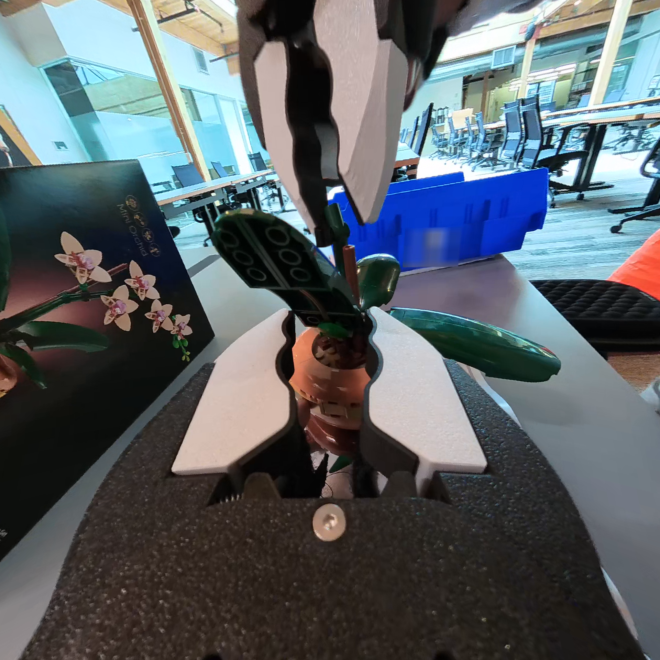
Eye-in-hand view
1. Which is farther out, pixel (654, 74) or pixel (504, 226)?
Pixel (654, 74)
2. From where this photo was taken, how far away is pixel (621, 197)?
Around 271.7 cm
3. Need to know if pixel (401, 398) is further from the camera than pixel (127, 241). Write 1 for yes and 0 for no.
0
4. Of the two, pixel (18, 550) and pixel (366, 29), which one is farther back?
Pixel (18, 550)
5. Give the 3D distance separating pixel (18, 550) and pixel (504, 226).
Around 54.1 cm
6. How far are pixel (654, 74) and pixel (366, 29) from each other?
Around 758.0 cm
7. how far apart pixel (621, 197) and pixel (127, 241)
Around 410.4 cm
